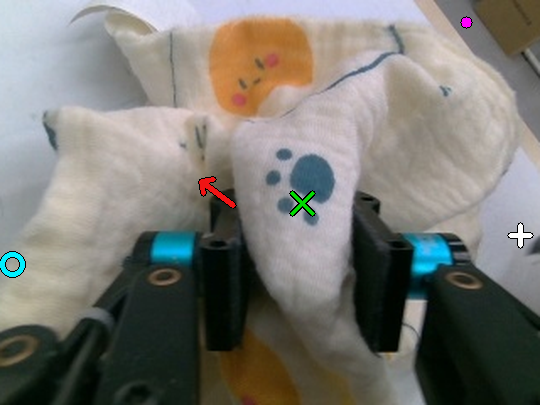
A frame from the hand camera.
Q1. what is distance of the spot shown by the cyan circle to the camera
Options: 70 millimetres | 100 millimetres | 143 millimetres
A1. 70 millimetres

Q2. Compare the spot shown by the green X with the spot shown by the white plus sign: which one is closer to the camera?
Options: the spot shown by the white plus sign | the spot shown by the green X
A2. the spot shown by the green X

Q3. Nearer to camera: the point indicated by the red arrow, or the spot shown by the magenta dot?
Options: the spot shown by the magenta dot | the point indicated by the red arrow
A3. the point indicated by the red arrow

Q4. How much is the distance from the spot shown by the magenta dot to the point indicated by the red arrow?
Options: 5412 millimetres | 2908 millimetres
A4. 2908 millimetres

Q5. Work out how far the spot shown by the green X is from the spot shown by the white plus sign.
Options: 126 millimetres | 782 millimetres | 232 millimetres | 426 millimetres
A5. 232 millimetres

